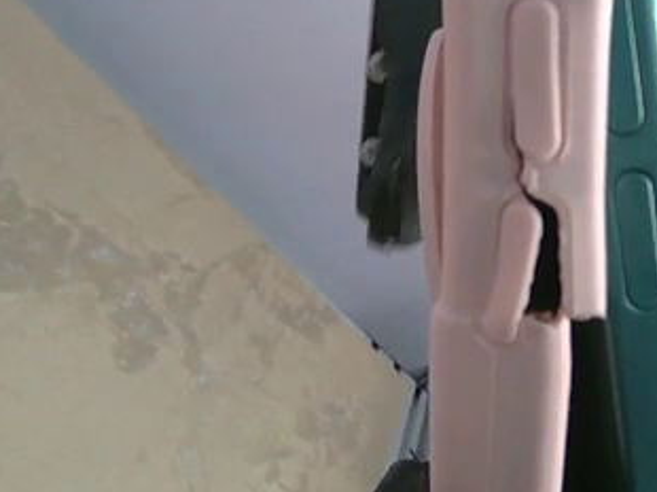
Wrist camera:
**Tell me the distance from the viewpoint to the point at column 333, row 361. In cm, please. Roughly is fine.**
68 centimetres

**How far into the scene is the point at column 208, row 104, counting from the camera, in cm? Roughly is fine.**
76 centimetres

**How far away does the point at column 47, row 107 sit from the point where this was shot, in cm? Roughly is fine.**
63 centimetres

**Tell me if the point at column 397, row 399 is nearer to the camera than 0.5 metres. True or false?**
false

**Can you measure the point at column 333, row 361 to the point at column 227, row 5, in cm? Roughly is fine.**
31 centimetres

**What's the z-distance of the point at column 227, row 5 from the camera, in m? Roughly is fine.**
0.72 metres

